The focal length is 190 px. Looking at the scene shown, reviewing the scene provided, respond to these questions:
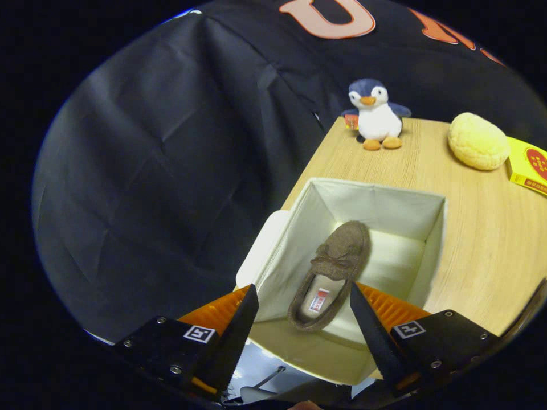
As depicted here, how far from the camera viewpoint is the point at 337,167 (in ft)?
1.668

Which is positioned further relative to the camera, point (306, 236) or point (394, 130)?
point (394, 130)

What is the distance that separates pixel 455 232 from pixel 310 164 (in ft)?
1.553

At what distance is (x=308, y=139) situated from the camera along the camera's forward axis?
952mm

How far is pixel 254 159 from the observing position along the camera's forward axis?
884 millimetres

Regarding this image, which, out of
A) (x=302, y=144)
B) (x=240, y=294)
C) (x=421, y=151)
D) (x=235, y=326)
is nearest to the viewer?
(x=235, y=326)

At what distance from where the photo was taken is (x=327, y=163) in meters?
0.540

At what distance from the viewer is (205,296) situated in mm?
710

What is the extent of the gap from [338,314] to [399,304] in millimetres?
243

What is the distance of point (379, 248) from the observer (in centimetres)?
30.3

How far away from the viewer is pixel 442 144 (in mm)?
337

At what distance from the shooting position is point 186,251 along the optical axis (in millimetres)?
660

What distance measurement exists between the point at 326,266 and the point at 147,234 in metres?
0.605

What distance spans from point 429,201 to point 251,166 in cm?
78.7

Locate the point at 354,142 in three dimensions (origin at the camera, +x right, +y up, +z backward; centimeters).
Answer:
(25.2, 23.4, -52.9)

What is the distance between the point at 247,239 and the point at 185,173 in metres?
0.438

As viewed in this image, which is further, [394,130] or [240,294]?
[394,130]

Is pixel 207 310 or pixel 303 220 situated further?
pixel 303 220

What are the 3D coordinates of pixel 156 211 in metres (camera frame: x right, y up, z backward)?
(-0.422, -0.021, -0.575)

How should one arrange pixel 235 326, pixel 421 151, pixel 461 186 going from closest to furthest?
pixel 235 326
pixel 461 186
pixel 421 151

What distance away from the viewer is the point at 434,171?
32.2 cm

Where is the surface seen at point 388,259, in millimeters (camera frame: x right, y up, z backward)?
(208, -115, -281)

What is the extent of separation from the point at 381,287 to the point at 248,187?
719mm
